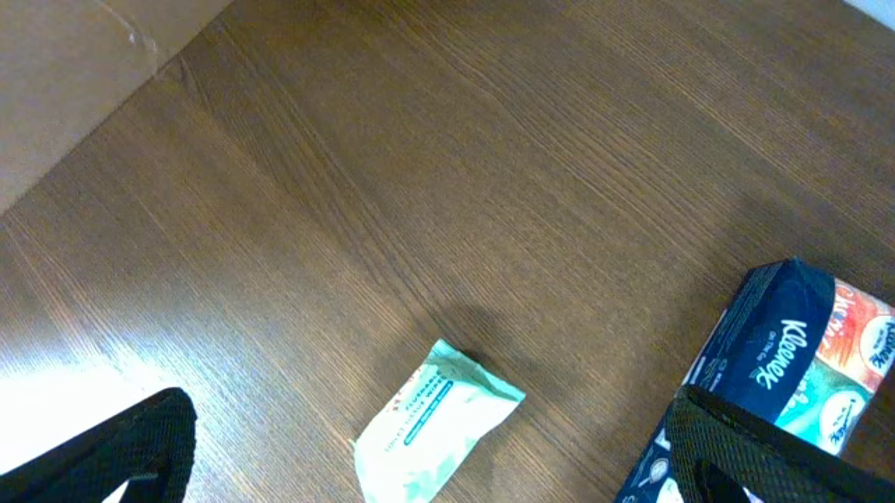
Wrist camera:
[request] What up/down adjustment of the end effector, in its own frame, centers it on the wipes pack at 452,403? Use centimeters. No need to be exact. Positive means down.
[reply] 14
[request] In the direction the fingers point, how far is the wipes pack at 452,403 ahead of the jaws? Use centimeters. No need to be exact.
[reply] 15
